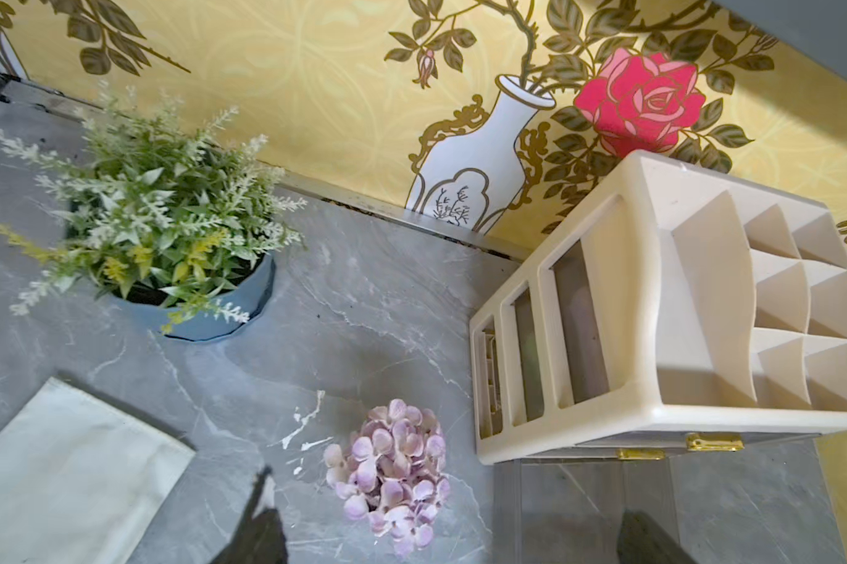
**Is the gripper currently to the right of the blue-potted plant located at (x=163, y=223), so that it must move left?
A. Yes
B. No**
A. Yes

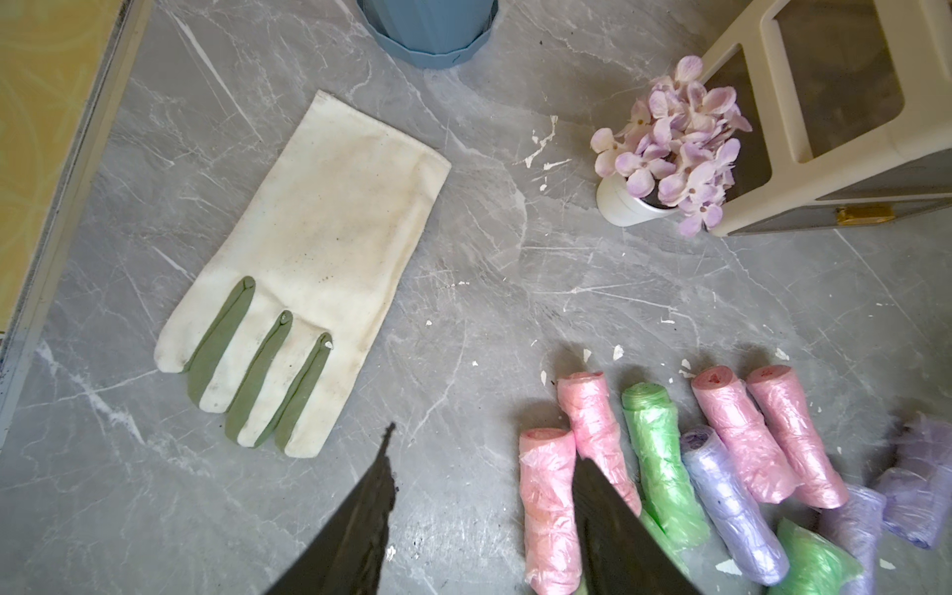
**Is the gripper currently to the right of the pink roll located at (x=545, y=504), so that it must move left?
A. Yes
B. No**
B. No

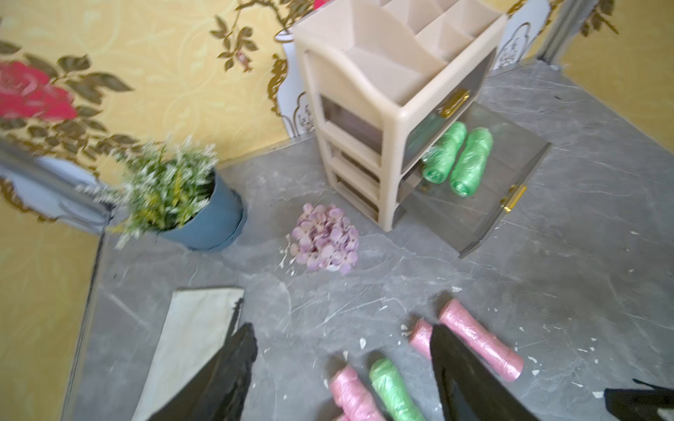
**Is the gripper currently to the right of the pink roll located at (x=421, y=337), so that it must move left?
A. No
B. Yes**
A. No

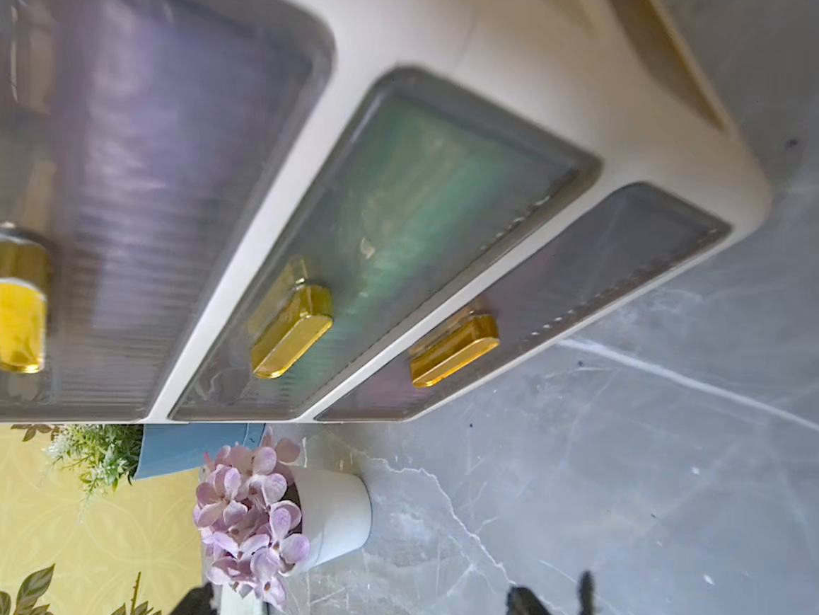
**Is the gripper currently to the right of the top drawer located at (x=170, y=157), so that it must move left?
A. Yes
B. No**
A. Yes

